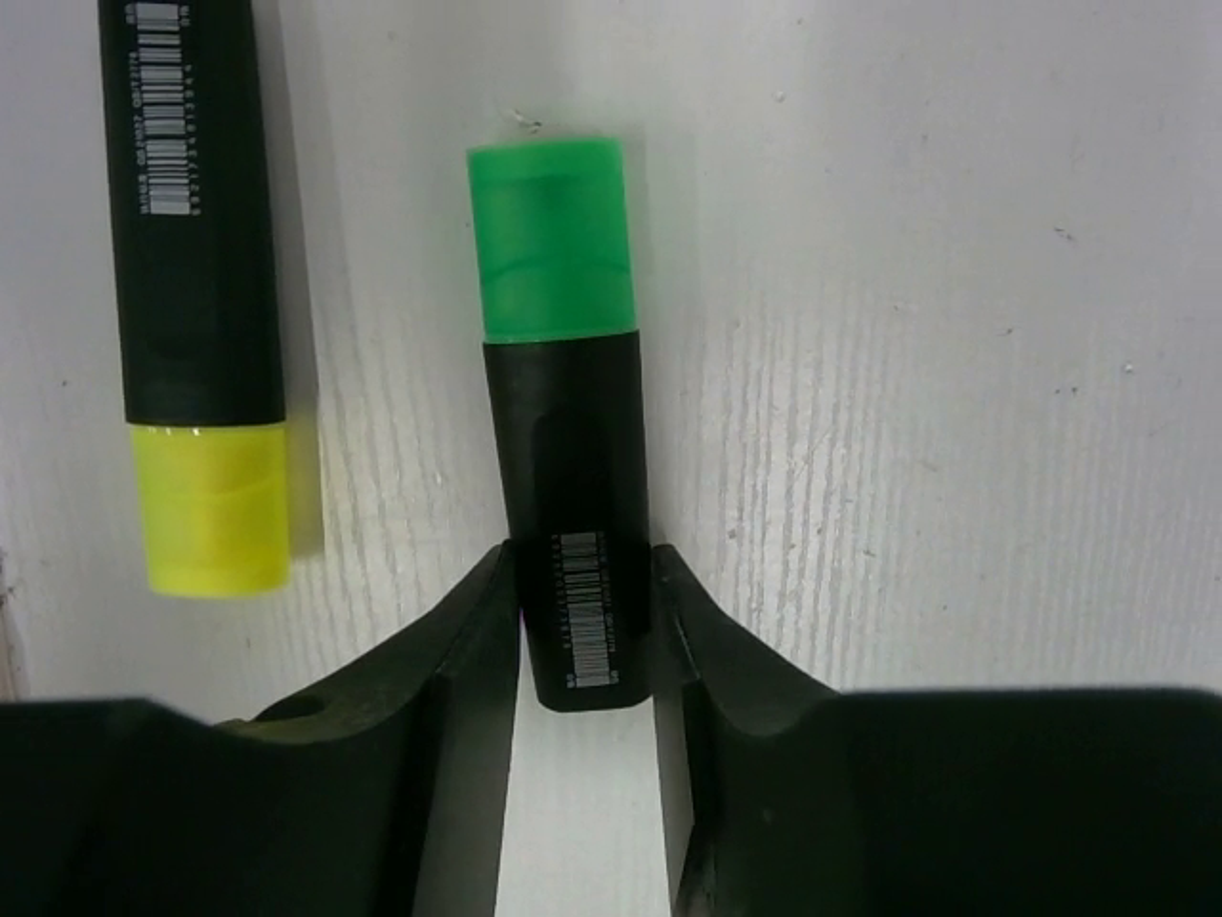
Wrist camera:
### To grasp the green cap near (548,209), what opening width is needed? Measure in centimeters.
2.4 centimeters

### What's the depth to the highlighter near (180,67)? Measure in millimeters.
120 millimeters

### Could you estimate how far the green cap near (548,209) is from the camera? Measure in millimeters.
118 millimeters

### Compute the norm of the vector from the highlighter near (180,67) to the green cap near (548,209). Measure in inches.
2.5 inches

